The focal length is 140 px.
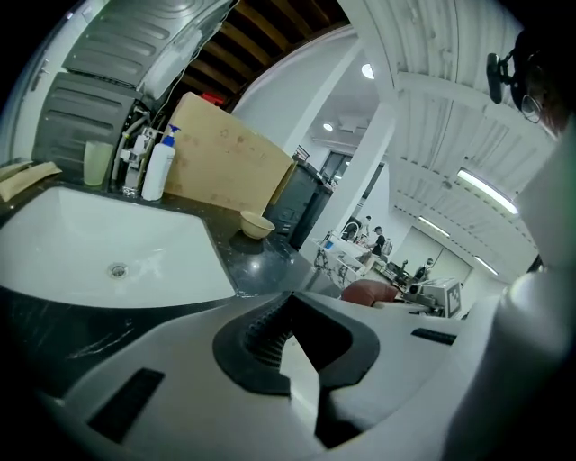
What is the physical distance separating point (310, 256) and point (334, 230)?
0.552 meters

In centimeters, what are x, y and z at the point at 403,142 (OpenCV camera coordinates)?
(207.6, -154.6, 177.9)

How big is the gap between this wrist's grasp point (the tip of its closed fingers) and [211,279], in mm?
162

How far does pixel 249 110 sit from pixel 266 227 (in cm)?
164.2

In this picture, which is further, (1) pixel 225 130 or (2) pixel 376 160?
(2) pixel 376 160

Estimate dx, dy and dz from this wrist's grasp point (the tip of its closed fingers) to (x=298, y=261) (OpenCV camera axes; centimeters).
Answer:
(2.3, 5.4, 31.6)

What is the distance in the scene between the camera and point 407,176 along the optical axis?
2.603m

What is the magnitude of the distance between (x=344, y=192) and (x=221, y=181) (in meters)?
1.248

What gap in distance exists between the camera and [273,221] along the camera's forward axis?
3.906 ft

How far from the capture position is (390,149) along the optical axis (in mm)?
2151

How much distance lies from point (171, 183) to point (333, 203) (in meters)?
1.388

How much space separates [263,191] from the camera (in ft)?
2.116

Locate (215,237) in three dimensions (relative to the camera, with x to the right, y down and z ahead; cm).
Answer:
(-18.3, 2.3, 31.6)

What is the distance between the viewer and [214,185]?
478mm

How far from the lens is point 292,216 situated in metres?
1.356

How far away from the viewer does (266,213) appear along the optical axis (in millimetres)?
1120

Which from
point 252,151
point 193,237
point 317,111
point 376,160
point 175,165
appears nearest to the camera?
point 193,237

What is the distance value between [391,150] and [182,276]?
11.323 feet

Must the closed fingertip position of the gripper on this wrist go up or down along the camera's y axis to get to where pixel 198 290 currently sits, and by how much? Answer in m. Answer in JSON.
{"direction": "down", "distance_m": 0.036}

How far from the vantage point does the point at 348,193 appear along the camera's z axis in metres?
1.342

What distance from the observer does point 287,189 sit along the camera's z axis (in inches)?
44.37

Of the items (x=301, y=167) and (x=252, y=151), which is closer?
(x=252, y=151)

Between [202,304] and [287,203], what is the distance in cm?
111.0

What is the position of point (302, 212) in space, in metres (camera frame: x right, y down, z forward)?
(0.156, -0.177, 1.479)

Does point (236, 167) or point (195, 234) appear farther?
point (236, 167)

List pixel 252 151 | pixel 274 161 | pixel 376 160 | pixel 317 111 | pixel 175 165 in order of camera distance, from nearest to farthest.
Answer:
pixel 175 165 < pixel 252 151 < pixel 274 161 < pixel 317 111 < pixel 376 160

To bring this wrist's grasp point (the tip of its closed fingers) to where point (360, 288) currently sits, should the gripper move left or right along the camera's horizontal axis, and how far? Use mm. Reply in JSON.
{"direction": "right", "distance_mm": 104}
